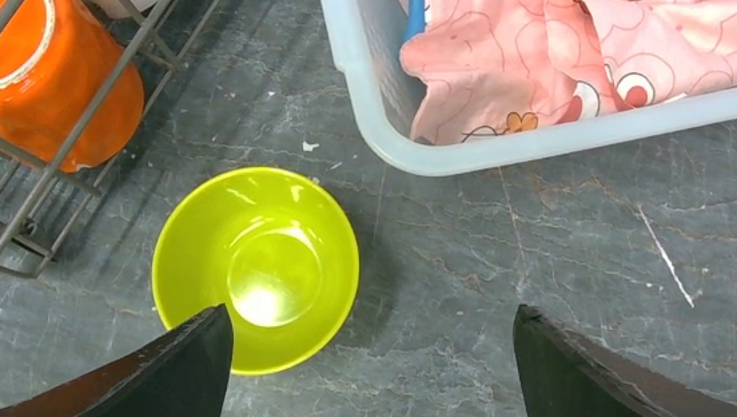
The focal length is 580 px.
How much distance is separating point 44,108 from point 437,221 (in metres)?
0.219

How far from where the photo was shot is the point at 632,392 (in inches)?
3.38

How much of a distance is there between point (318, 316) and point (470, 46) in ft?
0.605

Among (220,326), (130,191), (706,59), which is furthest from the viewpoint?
(130,191)

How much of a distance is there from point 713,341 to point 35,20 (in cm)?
39.2

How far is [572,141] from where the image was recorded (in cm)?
25.9

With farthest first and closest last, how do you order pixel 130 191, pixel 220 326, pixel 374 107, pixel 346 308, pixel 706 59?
pixel 130 191, pixel 706 59, pixel 346 308, pixel 374 107, pixel 220 326

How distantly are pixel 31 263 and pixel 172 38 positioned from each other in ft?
0.579

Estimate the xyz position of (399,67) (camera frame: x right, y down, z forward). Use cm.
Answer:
(1.8, -7.9, 33.3)

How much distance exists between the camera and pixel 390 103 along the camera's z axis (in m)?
0.286

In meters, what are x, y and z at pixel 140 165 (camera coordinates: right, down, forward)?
(-0.150, -0.028, 0.386)

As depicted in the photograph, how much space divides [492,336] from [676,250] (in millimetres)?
124

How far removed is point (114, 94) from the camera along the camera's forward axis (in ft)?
1.038

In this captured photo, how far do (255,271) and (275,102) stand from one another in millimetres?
116

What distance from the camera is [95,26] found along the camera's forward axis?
0.965 ft

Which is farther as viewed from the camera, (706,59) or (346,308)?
(706,59)

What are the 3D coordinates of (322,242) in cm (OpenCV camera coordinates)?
(-2.7, 2.1, 34.5)

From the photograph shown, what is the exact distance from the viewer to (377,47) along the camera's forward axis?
298 millimetres

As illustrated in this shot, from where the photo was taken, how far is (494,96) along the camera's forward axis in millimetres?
340

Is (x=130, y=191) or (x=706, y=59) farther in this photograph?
(x=130, y=191)

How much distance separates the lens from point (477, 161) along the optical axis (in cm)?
26.0

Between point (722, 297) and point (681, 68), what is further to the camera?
point (722, 297)

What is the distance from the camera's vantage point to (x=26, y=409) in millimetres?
82
